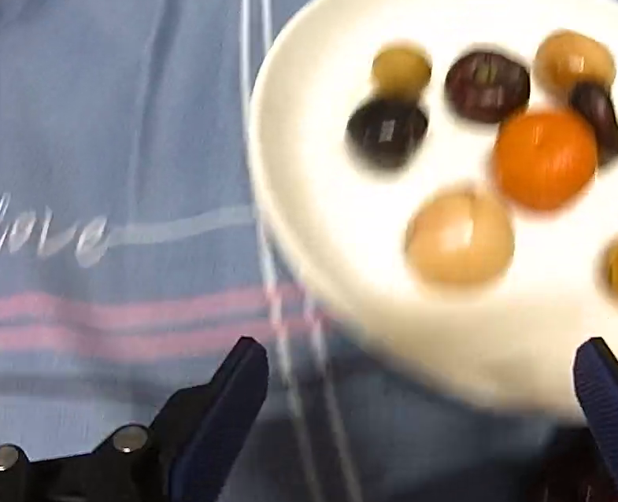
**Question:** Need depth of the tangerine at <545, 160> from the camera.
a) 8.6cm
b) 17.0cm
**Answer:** b) 17.0cm

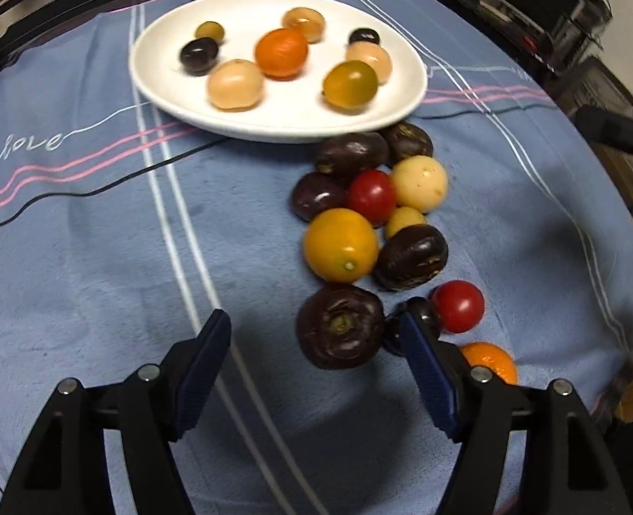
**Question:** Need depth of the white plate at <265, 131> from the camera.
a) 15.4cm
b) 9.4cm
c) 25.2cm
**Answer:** a) 15.4cm

